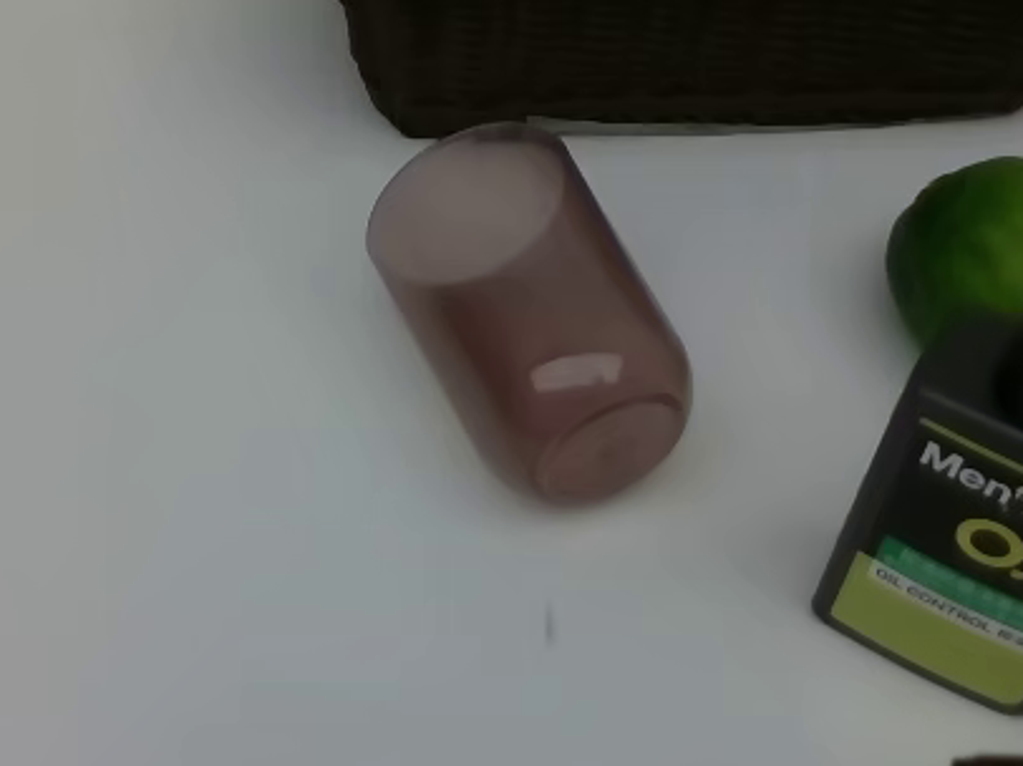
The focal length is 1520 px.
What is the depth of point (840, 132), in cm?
53.8
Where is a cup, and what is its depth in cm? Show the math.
Location: (532, 308)
Opposite edges: (433, 145), (634, 483)
Apparent size = √((634 - 433)² + (483 - 145)²) = 393 px
True size ≈ 11.3 cm
Distance from the camera = focal length · true size / apparent size = 1520 · 11.3 / 393 = 43.7 cm
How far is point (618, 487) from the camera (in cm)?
43.1
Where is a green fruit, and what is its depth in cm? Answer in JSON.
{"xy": [994, 245], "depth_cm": 44.0}
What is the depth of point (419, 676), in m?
0.411
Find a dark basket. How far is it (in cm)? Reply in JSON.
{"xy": [706, 18], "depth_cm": 48.5}
